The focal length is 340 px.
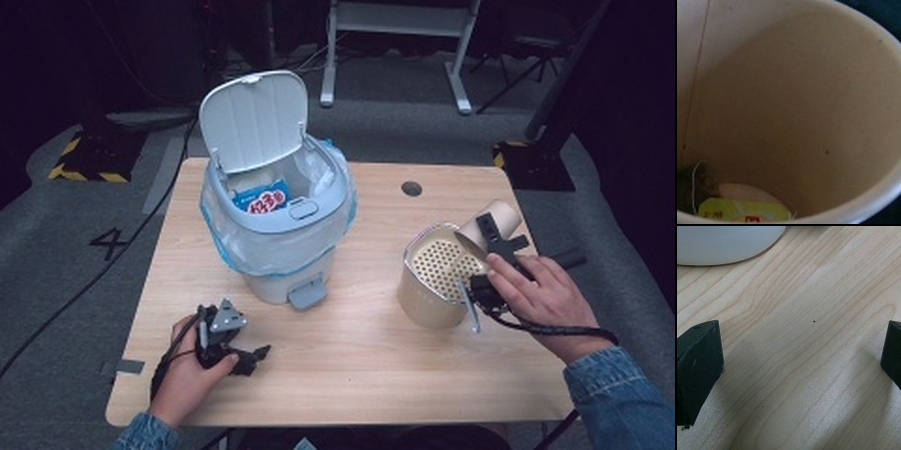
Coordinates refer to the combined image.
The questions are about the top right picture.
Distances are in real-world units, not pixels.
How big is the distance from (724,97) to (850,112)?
0.048 metres

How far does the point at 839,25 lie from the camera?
93mm

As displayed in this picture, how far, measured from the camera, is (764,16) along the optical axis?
9.6 centimetres

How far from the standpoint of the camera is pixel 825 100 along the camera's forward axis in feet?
0.338

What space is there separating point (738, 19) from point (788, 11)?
0.014m

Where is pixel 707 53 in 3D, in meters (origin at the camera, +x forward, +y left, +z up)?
(0.102, 0.025, 0.018)

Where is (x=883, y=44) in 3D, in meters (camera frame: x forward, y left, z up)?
(0.085, -0.020, 0.015)

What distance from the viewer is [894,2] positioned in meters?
1.848

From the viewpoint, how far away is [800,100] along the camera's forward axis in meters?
0.114

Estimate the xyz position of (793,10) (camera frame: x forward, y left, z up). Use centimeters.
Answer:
(9.5, 0.0, 2.7)

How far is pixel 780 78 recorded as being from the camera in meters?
0.113

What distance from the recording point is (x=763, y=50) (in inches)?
4.15

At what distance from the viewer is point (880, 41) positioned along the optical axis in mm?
86

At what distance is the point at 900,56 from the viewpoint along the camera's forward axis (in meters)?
0.082
